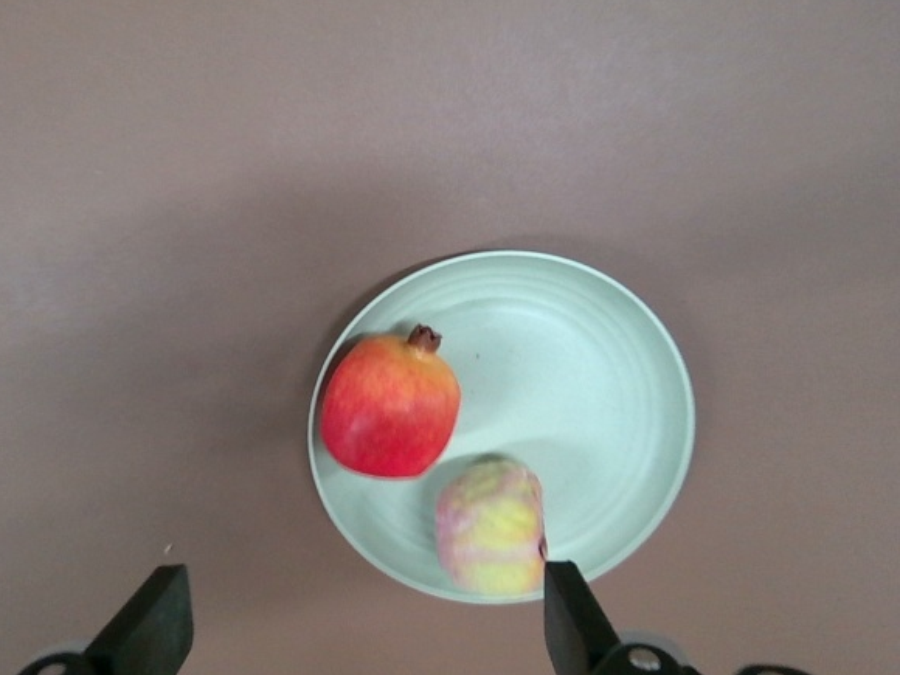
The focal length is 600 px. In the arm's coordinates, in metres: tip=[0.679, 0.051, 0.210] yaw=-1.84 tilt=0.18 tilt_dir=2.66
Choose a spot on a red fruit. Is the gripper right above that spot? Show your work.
Red fruit: at (391, 398)
Going straight down, the gripper lands at: (393, 395)
Offset right in the picture ≈ -0.001 m
Offset up in the picture ≈ -0.001 m
Picture right, in the arm's axes = (cos(yaw), sin(yaw)) = (cos(-1.84), sin(-1.84)) = (-0.266, -0.964)
Picture up, in the arm's axes = (-sin(yaw), cos(yaw)) = (0.964, -0.266)
Move = offset right × picture right + offset up × picture up = -0.001 × (-0.266, -0.964) + (-0.001) × (0.964, -0.266) = (-0.001, 0.001) m
Target = tip + move = (0.679, 0.051) + (-0.001, 0.001) = (0.678, 0.052) m
Length of the move = √((-0.001)² + 0.001²) = 0.001 m
Lined up (within 0.02 m)? 0.001 < 0.02, so yes
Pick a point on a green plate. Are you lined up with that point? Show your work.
Green plate: at (574, 379)
Going straight down, the gripper lands at: (393, 395)
Offset right in the picture ≈ 0.105 m
Offset up in the picture ≈ -0.013 m (measured in the arm's xy plane; from this camera angle, the point appears above the landing spot)
Picture right, in the arm's axes = (cos(yaw), sin(yaw)) = (cos(-1.84), sin(-1.84)) = (-0.266, -0.964)
Picture up, in the arm's axes = (-sin(yaw), cos(yaw)) = (0.964, -0.266)
Move = offset right × picture right + offset up × picture up = 0.105 × (-0.266, -0.964) + (-0.013) × (0.964, -0.266) = (-0.040, -0.098) m
Target = tip + move = (0.679, 0.051) + (-0.040, -0.098) = (0.639, -0.047) m
Length of the move = √((-0.040)² + (-0.098)²) = 0.106 m
Lined up (within 0.02 m)? 0.106 ≥ 0.02, so no
